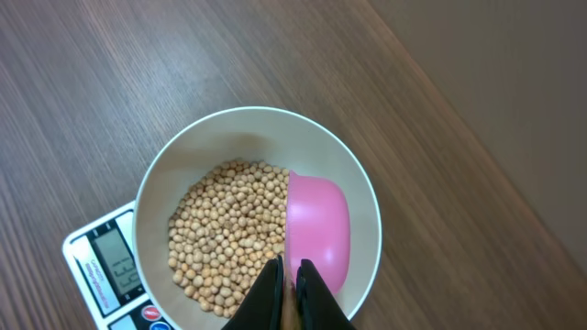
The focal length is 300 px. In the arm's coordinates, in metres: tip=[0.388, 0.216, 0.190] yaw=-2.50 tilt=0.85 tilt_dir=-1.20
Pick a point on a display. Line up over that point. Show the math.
Display: pixel (119, 261)
Going straight down, the gripper lands at: (233, 279)
Offset right in the picture ≈ -0.088 m
Offset up in the picture ≈ 0.012 m
Picture right, in the arm's axes = (cos(yaw), sin(yaw)) = (cos(-2.50), sin(-2.50)) = (-0.801, -0.598)
Picture up, in the arm's axes = (-sin(yaw), cos(yaw)) = (0.598, -0.801)
Move = offset right * picture right + offset up * picture up = -0.088 * (-0.801, -0.598) + 0.012 * (0.598, -0.801) = (0.078, 0.043) m
Target = tip + move = (0.388, 0.216) + (0.078, 0.043) = (0.466, 0.259) m
Distance to move = sqrt(0.078^2 + 0.043^2) = 0.089 m
Lined up before moving (within 0.02 m)? 0.089 >= 0.02, so no
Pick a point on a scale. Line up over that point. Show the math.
Scale: pixel (98, 244)
Going straight down, the gripper lands at: (233, 279)
Offset right in the picture ≈ -0.107 m
Offset up in the picture ≈ 0.025 m
Picture right, in the arm's axes = (cos(yaw), sin(yaw)) = (cos(-2.50), sin(-2.50)) = (-0.801, -0.598)
Picture up, in the arm's axes = (-sin(yaw), cos(yaw)) = (0.598, -0.801)
Move = offset right * picture right + offset up * picture up = -0.107 * (-0.801, -0.598) + 0.025 * (0.598, -0.801) = (0.101, 0.044) m
Target = tip + move = (0.388, 0.216) + (0.101, 0.044) = (0.489, 0.260) m
Distance to move = sqrt(0.101^2 + 0.044^2) = 0.110 m
Lined up before moving (within 0.02 m)? 0.110 >= 0.02, so no
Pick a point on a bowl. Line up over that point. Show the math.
Bowl: pixel (255, 133)
Going straight down, the gripper lands at: (233, 279)
Offset right in the picture ≈ 0.007 m
Offset up in the picture ≈ 0.112 m
Picture right, in the arm's axes = (cos(yaw), sin(yaw)) = (cos(-2.50), sin(-2.50)) = (-0.801, -0.598)
Picture up, in the arm's axes = (-sin(yaw), cos(yaw)) = (0.598, -0.801)
Move = offset right * picture right + offset up * picture up = 0.007 * (-0.801, -0.598) + 0.112 * (0.598, -0.801) = (0.061, -0.094) m
Target = tip + move = (0.388, 0.216) + (0.061, -0.094) = (0.449, 0.122) m
Distance to move = sqrt(0.061^2 + (-0.094)^2) = 0.112 m
Lined up before moving (within 0.02 m)? 0.112 >= 0.02, so no
